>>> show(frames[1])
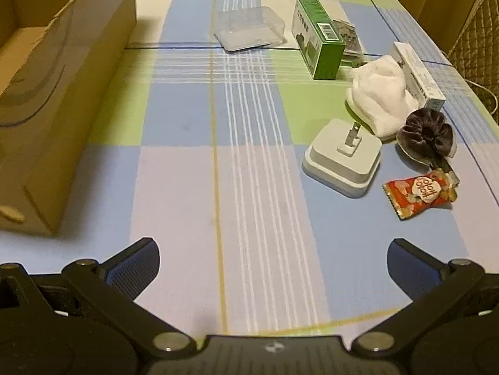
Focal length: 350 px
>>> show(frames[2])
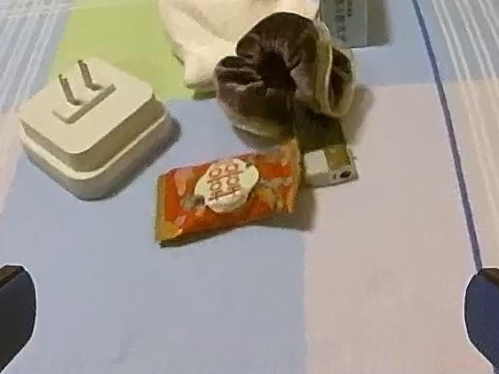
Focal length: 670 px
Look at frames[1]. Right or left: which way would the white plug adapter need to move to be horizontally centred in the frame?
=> Left
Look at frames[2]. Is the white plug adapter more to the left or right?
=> Left
